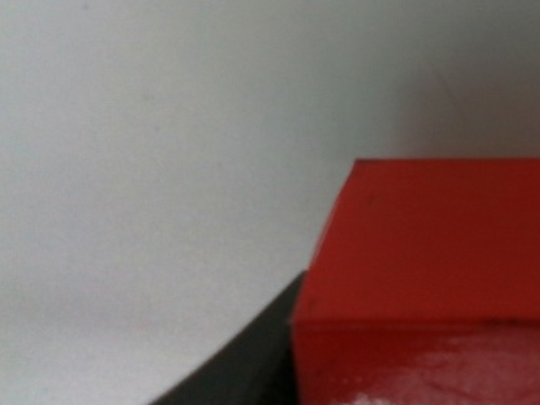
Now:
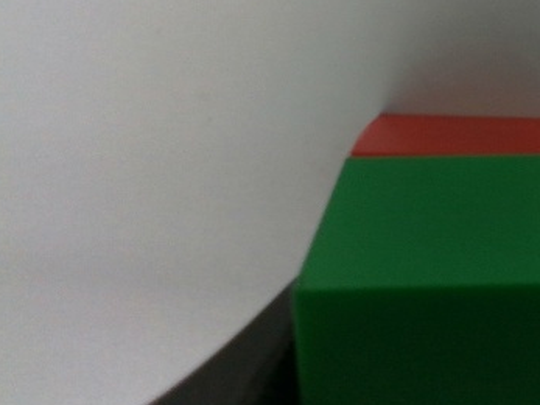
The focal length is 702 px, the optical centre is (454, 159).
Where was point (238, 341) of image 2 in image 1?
on the gripper
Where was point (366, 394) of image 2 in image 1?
moved
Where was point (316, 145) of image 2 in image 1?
[304, 148]
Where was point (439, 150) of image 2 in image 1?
[474, 180]
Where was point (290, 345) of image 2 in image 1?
on the gripper
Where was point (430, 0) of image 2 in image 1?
out of view
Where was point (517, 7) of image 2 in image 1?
out of view
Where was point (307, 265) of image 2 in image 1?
on the gripper
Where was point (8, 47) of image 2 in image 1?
out of view
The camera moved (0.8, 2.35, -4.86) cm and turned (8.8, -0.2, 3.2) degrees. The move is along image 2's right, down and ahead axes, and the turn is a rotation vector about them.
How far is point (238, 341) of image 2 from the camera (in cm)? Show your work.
Match in image 1: it moves with the camera, so can't triangulate
Estimated depth ≈ 9.5 cm
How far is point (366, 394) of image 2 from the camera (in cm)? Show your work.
Match in image 1: it moved, so can't triangulate
Estimated depth ≈ 10.1 cm
